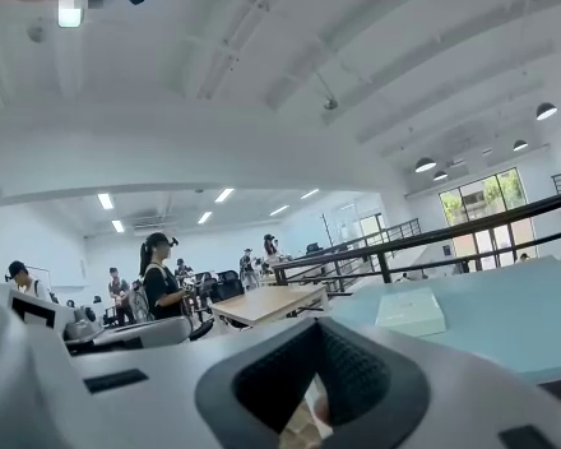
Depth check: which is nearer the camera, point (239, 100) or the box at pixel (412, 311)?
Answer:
The box at pixel (412, 311).
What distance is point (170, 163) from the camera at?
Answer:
2.10 meters.
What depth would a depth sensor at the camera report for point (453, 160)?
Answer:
4.74 meters.
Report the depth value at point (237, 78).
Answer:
2.43 meters.
